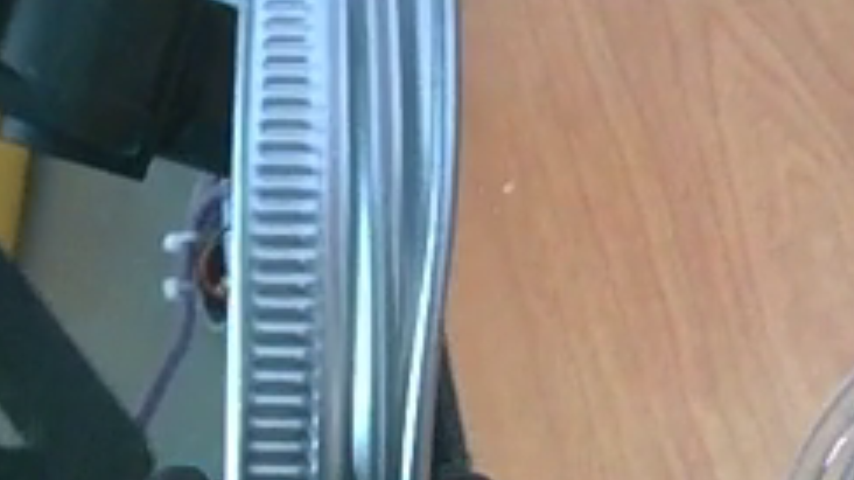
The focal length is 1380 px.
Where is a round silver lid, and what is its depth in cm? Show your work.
Pixel: (344, 103)
Edge pixels: (233, 304), (439, 311)
Apparent span = √((439 - 233)² + (311 - 304)²) = 206 px
Actual span ≈ 1.2 cm
Distance = focal length · actual span / apparent span = 1380 · 1.2 / 206 = 8.0 cm
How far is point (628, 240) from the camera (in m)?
0.371
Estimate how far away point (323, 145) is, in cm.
7.7
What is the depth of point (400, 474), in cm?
7.8
